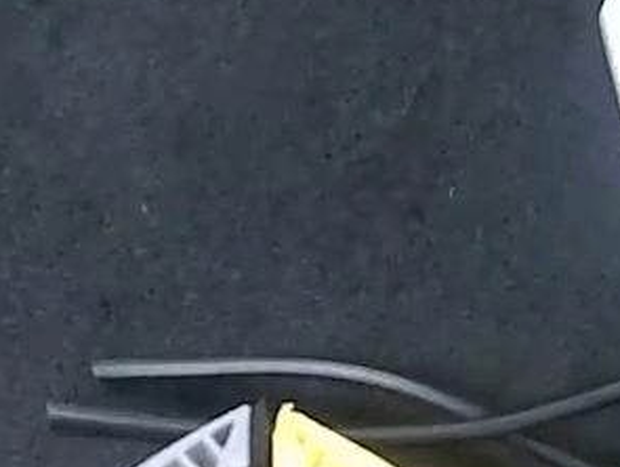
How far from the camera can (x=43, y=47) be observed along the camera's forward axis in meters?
0.16

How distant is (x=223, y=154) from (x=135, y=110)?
0.052 feet

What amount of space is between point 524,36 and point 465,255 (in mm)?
38

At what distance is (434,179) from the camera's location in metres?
0.15

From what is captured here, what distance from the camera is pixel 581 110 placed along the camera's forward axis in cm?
15.7

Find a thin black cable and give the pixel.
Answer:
(606, 390)

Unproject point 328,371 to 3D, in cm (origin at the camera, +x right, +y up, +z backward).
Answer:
(0.3, -2.1, -14.5)

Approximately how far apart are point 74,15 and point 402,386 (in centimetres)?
8.0

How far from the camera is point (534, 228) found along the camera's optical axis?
0.15 meters

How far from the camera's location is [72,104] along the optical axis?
0.507ft

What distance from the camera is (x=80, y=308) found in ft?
0.48

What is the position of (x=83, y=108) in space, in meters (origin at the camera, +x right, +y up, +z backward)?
(-0.036, 0.020, -0.154)

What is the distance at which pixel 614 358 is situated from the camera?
148 mm

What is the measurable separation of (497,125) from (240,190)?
0.141 ft

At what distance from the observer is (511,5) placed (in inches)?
6.32
